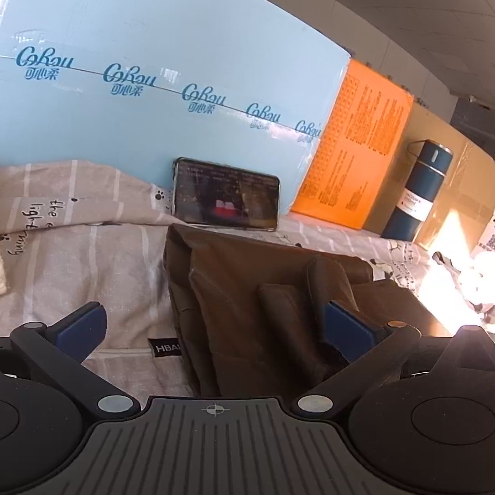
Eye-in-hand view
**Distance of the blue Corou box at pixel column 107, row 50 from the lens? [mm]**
278 mm

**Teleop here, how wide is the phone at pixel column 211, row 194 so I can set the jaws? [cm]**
7 cm

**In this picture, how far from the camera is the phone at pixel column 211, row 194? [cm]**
39 cm

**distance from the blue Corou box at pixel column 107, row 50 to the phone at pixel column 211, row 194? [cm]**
20 cm

